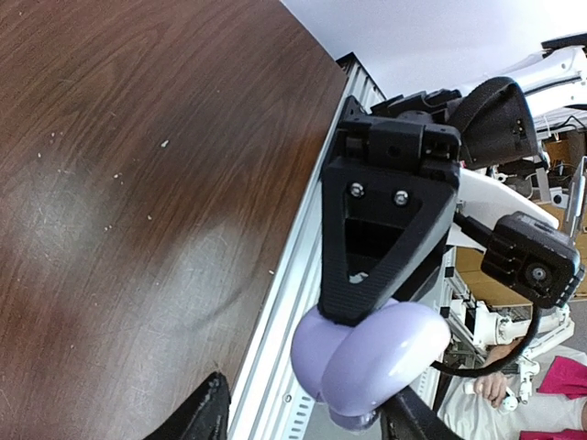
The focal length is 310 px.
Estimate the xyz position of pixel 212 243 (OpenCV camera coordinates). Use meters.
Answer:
(-0.091, 0.014, 0.306)

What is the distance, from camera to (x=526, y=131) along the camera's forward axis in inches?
6.23

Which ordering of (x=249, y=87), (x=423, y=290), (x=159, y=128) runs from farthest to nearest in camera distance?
1. (x=249, y=87)
2. (x=159, y=128)
3. (x=423, y=290)

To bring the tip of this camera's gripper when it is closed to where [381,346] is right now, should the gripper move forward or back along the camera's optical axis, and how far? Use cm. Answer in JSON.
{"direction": "back", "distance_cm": 1.7}

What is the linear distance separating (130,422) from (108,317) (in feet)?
0.33

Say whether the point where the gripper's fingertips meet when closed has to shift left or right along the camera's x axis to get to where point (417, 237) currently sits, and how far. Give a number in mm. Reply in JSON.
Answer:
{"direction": "right", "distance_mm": 45}

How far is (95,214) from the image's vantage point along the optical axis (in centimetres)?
22.5

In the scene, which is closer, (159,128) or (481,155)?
(481,155)

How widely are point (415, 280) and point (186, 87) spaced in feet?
0.99

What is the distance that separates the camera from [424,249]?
0.12m

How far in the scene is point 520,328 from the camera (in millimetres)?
756

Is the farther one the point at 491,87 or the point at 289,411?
the point at 289,411

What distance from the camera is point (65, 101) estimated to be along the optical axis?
208 millimetres

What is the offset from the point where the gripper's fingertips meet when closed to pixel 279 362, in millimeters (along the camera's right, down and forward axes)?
(-27, 103, 246)

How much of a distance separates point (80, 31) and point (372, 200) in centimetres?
32.8

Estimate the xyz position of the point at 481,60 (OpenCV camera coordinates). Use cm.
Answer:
(35.3, -33.1, 47.6)

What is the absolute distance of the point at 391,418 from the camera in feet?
0.26

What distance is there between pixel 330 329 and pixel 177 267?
219 millimetres

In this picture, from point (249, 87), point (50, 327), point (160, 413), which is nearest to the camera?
point (50, 327)

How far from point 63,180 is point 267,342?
26.7 centimetres

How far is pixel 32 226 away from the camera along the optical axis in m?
0.18

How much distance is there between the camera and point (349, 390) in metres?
0.07

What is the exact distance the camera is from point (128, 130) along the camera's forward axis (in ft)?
0.83

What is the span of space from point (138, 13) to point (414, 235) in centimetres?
37.1

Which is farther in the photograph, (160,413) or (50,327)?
(160,413)

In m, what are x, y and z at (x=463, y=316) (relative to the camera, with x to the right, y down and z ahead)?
(0.501, 0.270, 0.842)

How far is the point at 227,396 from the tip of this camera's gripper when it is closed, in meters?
0.03
